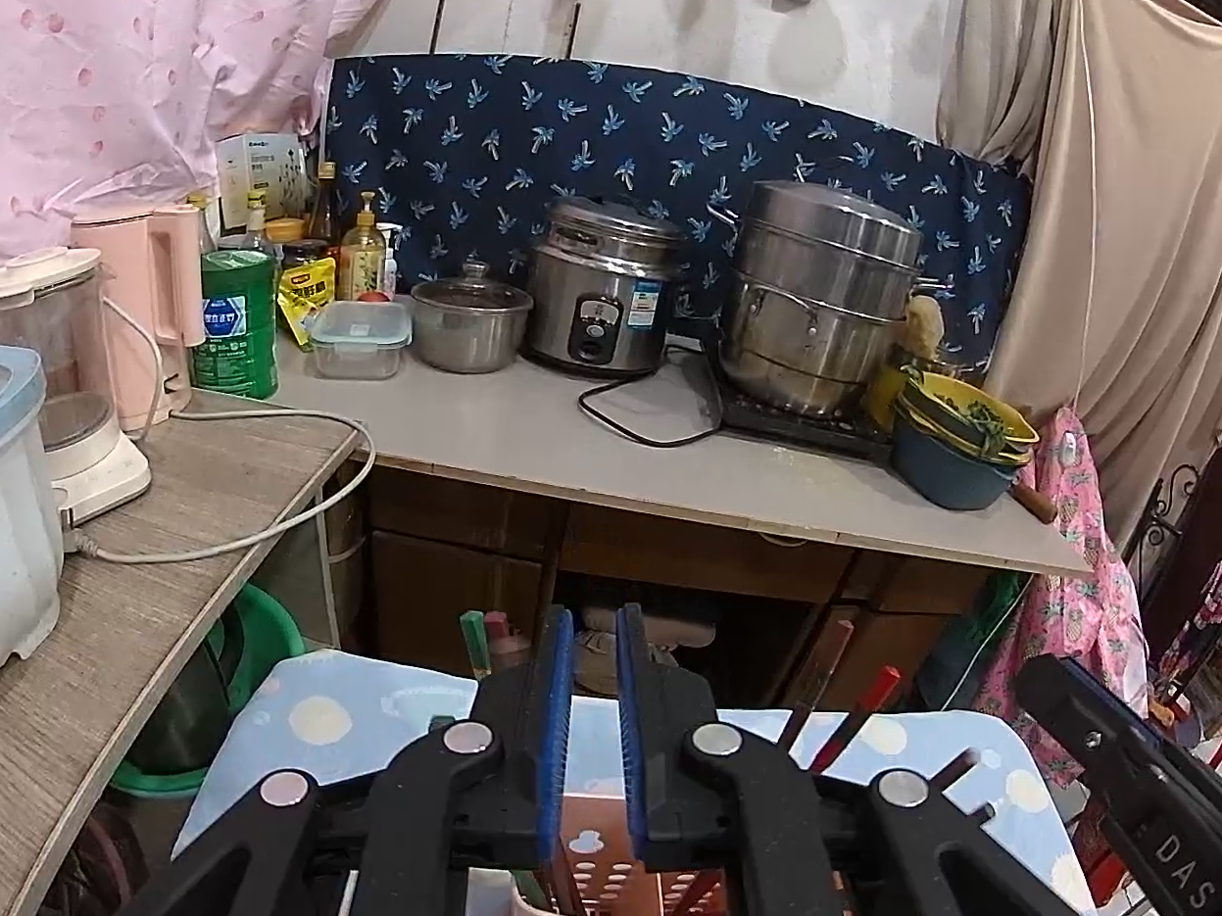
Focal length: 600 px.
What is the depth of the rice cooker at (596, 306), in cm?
93.8
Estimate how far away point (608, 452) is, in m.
0.746
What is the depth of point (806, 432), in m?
0.848
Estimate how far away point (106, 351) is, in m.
0.433
